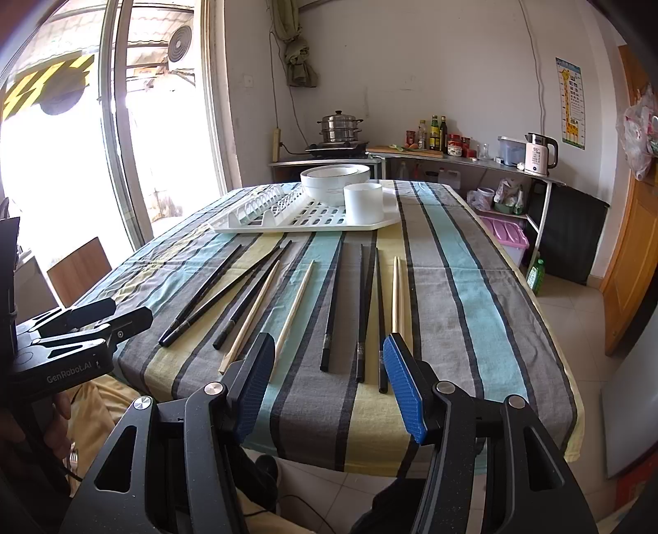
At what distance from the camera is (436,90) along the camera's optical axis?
1255 millimetres

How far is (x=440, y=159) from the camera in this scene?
1.139 meters

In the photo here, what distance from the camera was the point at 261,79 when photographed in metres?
1.219

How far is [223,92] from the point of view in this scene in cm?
107.2

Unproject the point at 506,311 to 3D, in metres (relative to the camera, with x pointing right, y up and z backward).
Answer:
(0.199, -0.040, -0.229)

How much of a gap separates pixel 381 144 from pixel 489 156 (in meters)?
0.774

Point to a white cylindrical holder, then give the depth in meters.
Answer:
[363, 204], 0.403 meters

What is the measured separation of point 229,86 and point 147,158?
1.936 meters

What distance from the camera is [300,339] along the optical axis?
0.232 meters

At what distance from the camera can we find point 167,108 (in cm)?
205.7

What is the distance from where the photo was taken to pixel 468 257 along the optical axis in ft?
1.080

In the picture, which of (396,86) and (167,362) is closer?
(167,362)

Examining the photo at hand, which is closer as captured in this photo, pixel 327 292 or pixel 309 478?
pixel 327 292

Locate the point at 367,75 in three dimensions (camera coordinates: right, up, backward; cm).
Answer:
(29.0, 143.1, -137.7)

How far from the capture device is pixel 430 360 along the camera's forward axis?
195 millimetres

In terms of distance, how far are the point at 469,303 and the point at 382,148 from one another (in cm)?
131.8

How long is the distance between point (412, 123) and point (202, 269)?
1706mm

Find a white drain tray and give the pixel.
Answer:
(247, 224)

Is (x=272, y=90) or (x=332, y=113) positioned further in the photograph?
(x=332, y=113)
